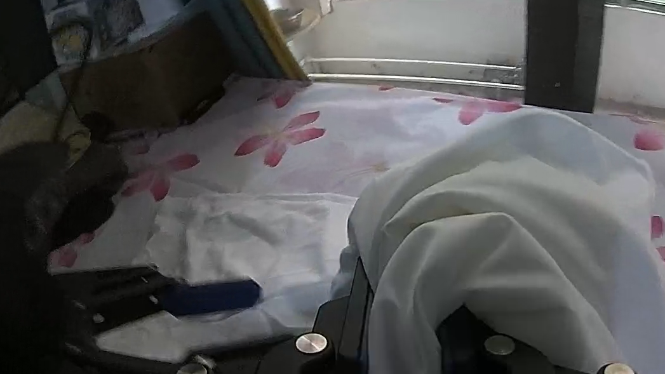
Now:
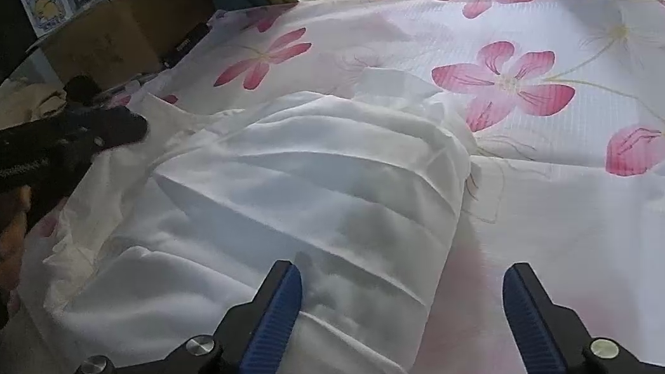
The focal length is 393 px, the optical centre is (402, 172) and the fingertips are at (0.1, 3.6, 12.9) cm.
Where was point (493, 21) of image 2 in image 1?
[483, 129]
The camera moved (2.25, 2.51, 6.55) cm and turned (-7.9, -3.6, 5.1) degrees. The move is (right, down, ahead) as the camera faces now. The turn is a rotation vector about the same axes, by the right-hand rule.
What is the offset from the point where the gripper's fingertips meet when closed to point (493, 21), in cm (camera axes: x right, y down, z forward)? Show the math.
Match in image 1: (483, 129)
Lens distortion: too large to triangulate
Depth by eye ≈ 32.0 cm
Right of the camera ≈ 8.0 cm
Down from the camera ≈ -13.2 cm
From the fingertips = (right, down, depth) - fingertips = (8.0, -13.2, 32.0) - (0.1, 3.6, 12.9) = (7.9, -16.8, 19.1) cm
Would the fingertips close on that exact spot? no
